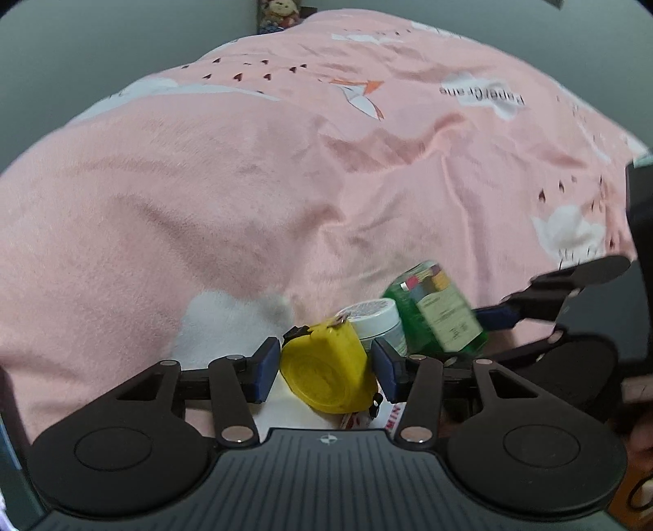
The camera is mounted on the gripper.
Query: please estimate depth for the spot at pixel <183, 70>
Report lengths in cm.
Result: 29.8
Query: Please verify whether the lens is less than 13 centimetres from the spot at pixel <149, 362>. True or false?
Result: True.
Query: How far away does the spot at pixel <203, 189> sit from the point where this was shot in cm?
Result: 13.7
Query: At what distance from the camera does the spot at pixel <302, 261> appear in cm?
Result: 18.5
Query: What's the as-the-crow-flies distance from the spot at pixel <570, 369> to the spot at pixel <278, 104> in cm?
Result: 25.4
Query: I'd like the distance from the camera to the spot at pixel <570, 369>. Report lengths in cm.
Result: 8.7
